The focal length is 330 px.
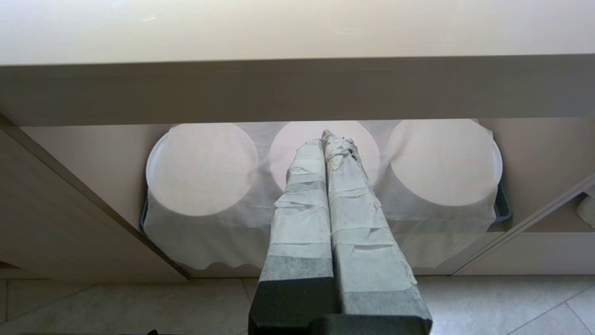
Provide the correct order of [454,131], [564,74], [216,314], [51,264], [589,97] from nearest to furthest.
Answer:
[564,74], [589,97], [454,131], [51,264], [216,314]

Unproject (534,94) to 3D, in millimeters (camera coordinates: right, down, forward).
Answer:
(251, -77, 346)

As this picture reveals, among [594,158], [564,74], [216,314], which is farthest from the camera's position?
[216,314]

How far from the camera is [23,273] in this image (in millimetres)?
1015

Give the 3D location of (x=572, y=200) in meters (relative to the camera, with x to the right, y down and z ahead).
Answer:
(0.643, 0.077, 0.766)

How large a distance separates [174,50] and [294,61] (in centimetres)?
11.1

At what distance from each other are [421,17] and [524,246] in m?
0.741

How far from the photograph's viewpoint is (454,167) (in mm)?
703

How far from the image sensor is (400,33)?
308 millimetres

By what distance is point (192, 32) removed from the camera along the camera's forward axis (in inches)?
12.32

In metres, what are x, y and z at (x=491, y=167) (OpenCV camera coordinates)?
(0.409, 0.001, 0.695)

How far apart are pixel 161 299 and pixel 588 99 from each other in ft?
3.680

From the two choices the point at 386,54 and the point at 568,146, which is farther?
the point at 568,146

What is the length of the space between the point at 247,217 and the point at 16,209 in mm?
398

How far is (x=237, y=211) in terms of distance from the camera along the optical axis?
26.76 inches

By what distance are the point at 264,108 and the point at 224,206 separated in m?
0.365

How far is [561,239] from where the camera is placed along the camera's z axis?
0.781 meters

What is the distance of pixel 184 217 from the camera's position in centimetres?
66.9

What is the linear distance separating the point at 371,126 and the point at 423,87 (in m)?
0.437

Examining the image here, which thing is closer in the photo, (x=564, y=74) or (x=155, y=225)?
(x=564, y=74)

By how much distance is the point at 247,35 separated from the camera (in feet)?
1.014

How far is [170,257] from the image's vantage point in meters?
0.824

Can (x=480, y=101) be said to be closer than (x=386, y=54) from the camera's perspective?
No
